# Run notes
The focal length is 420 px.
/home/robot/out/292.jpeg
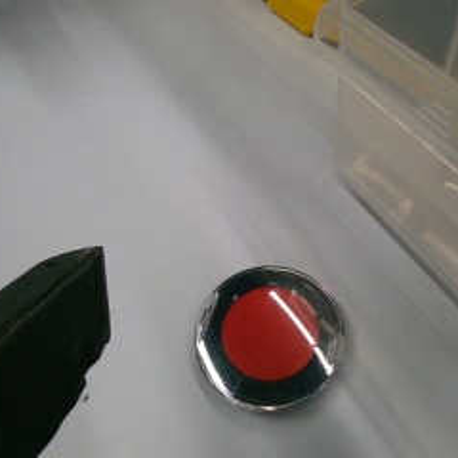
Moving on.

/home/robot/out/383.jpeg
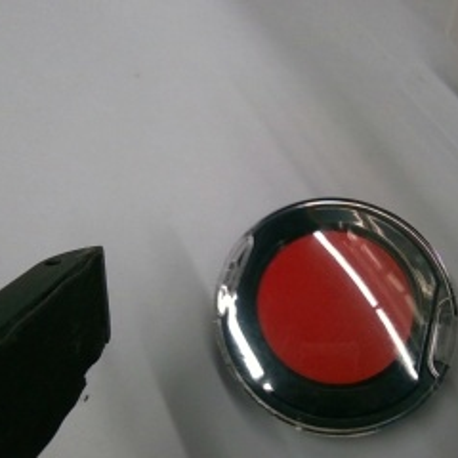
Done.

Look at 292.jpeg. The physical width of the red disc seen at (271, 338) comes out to four centimetres.
